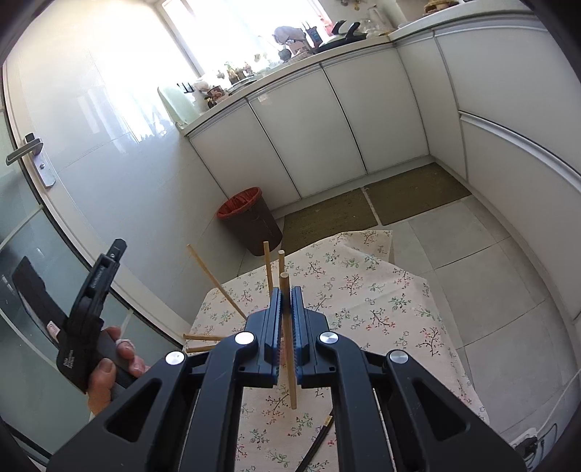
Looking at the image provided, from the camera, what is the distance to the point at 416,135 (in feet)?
3.161

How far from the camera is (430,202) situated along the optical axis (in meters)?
0.874

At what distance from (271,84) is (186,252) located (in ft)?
2.867

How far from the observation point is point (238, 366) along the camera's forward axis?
6.6cm

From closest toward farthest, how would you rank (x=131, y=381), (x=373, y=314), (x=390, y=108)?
(x=131, y=381)
(x=373, y=314)
(x=390, y=108)

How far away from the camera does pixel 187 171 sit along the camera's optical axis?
1.030m

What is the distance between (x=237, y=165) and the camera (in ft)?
3.865

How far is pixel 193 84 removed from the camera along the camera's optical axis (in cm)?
123.7

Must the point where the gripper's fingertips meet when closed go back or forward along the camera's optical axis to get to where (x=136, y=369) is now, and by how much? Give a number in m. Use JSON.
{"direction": "forward", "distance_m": 0.024}

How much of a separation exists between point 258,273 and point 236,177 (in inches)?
30.51

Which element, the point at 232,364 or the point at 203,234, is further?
the point at 203,234

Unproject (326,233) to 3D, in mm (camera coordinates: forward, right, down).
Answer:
(1083, 192, -34)

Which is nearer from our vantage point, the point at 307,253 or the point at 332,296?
the point at 332,296

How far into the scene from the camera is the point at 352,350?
6.8 cm

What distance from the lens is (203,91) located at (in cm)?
133.1

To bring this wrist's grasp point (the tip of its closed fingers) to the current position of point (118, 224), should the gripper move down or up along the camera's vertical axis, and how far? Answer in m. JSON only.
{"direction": "up", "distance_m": 0.088}

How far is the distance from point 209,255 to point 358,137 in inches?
37.40

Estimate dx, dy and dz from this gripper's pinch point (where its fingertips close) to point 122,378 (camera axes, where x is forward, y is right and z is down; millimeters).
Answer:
(8, -156, 94)

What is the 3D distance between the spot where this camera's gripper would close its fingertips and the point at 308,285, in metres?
0.396

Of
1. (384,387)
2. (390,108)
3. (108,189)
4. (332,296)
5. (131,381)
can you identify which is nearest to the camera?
(384,387)

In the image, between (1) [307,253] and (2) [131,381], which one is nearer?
(2) [131,381]

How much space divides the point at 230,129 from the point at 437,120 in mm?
1028

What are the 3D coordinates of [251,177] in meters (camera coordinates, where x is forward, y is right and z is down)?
(1.219, -0.201, -0.354)

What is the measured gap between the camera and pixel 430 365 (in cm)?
25.5

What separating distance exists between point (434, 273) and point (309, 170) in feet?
2.698

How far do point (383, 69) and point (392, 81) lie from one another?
0.077m

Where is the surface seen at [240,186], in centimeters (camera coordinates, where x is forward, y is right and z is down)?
(126.4, -27.4, -31.2)
